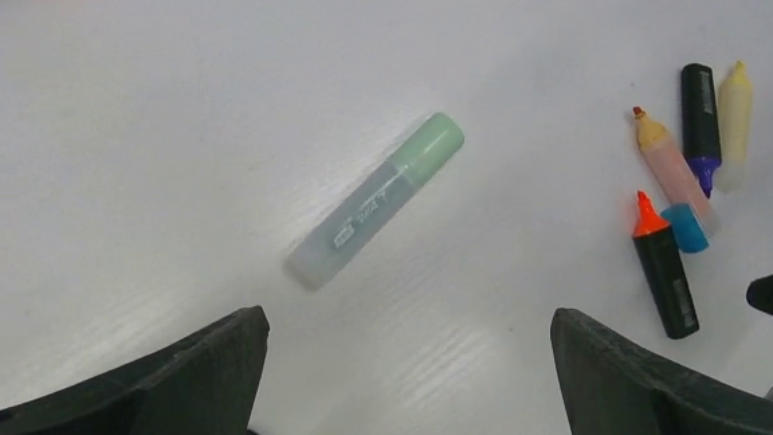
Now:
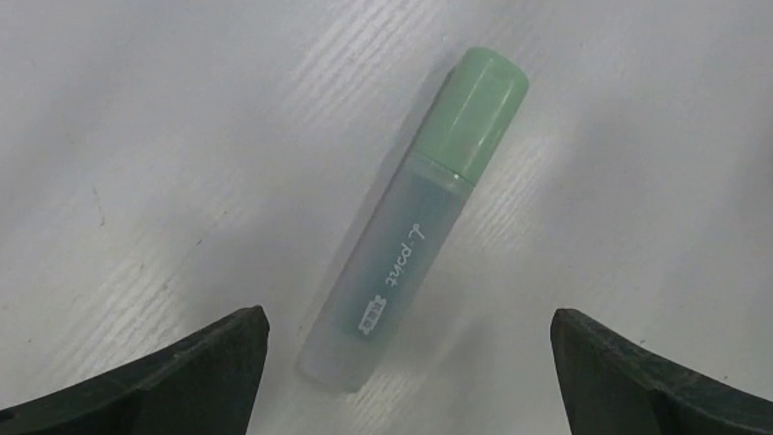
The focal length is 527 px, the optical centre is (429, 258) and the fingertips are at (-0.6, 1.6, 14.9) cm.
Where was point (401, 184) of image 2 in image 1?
[384, 168]
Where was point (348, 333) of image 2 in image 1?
[326, 242]
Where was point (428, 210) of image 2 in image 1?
[394, 187]
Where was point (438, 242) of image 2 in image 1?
[394, 208]
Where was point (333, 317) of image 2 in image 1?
[319, 233]
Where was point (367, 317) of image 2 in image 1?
[340, 236]
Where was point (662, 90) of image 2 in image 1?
[543, 175]
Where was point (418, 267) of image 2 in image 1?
[378, 218]
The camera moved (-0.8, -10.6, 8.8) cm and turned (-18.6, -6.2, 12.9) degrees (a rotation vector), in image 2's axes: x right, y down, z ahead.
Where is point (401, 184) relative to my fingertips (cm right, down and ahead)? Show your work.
Match in image 1: (384, 168)
Lens distortion: small
Without the rotation = (384, 168) rotated by (18.6, 6.2, -12.9) degrees = (398, -15)
Parallax in y = -15 - 184 = -199 px
Pixels from centre = -15 - 258 = -273 px
Depth = (focal length * move down - pixels from centre * move ahead) / parallax = (527 * (-10.6) - (-273) * 8.8) / (-199) = (-5586.2 - (-2402.4)) / (-199) = -3183.8 / (-199) = 16.0 cm
Right of the camera = (x - centre x) * depth / focal length = (401 - 429) * 16.0 / 527 = -0.9 cm
Down from the camera = (y - centre y) * depth / focal length = (184 - 258) * 16.0 / 527 = -2.2 cm
From the fingertips = (right, down, depth) - fingertips = (-0.9, -2.2, 16.0) - (-0.6, 1.6, 14.9) = (-0.3, -3.8, 1.1) cm
If I closed now, would that point be between the fingertips? no
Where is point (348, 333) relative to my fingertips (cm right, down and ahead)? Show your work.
Match in image 1: (326, 242)
Lens distortion: small
Without the rotation = (326, 242) rotated by (18.6, 6.2, -12.9) degrees = (359, 85)
Parallax in y = 85 - 333 = -248 px
Pixels from centre = 85 - 258 = -173 px
Depth = (focal length * move down - pixels from centre * move ahead) / parallax = (527 * (-10.6) - (-173) * 8.8) / (-248) = (-5586.2 - (-1522.4)) / (-248) = -4063.8 / (-248) = 16.4 cm
Right of the camera = (x - centre x) * depth / focal length = (348 - 429) * 16.4 / 527 = -2.5 cm
Down from the camera = (y - centre y) * depth / focal length = (333 - 258) * 16.4 / 527 = 2.3 cm
From the fingertips = (right, down, depth) - fingertips = (-2.5, 2.3, 16.4) - (-0.6, 1.6, 14.9) = (-1.9, 0.7, 1.5) cm
If I closed now, would that point be between the fingertips? maybe
